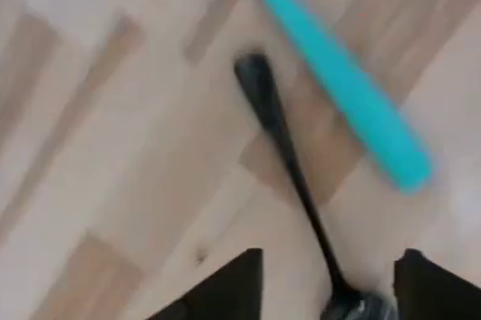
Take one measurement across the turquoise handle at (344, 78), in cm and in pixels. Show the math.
Real size: about 1.6 cm
Edges: (328, 91), (358, 68)
Size in pixels = sqrt((358 - 328)^2 + (91 - 68)^2) = 38 px
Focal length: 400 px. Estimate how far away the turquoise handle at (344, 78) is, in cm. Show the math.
Distance from the camera = focal length * real size / size in pixels = 400 * 1.6 / 38 = 16.8 cm
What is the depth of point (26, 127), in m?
0.19
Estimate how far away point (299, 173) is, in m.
0.18
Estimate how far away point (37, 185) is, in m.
0.20
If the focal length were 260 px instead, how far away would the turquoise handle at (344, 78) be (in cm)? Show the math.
Distance from the camera = focal length * real size / size in pixels = 260 * 1.6 / 38 = 10.9 cm
